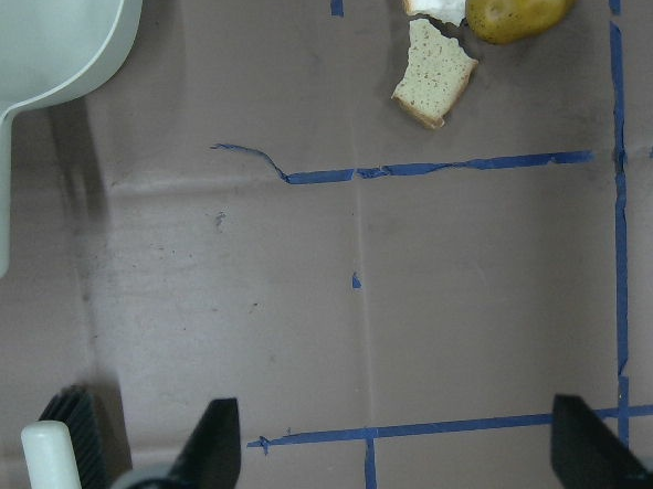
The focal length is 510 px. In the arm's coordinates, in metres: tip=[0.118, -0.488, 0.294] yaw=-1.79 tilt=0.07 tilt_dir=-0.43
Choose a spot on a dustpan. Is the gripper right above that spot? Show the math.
Dustpan: pixel (70, 14)
Spot straight below the gripper: (365, 275)
Offset right in the image ≈ -0.245 m
Offset up in the image ≈ 0.229 m
Image right, in the arm's axes = (cos(yaw), sin(yaw)) = (cos(-1.79), sin(-1.79)) = (-0.217, -0.976)
Image up, in the arm's axes = (-sin(yaw), cos(yaw)) = (0.976, -0.217)
Move = offset right * image right + offset up * image up = -0.245 * (-0.217, -0.976) + 0.229 * (0.976, -0.217) = (0.277, 0.189) m
New position = tip + move = (0.118, -0.488) + (0.277, 0.189) = (0.395, -0.299) m
Distance to move = sqrt(0.277^2 + 0.189^2) = 0.335 m
Lined up (within 0.02 m)? 0.335 >= 0.02, so no
